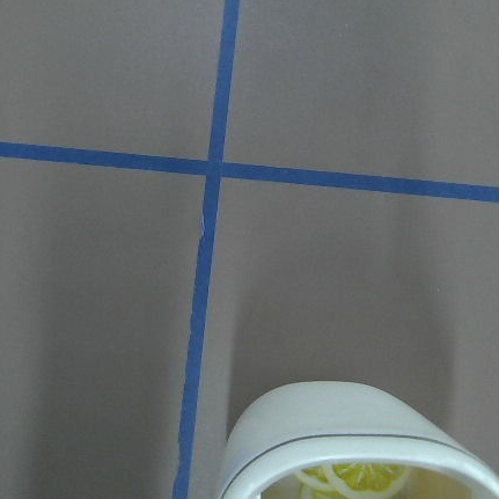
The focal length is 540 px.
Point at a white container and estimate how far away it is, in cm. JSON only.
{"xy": [302, 425], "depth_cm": 23.9}
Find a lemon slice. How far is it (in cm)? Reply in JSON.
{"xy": [359, 481], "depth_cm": 33.1}
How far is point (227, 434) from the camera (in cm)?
35.1
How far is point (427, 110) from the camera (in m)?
0.354
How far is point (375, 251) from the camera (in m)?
0.352
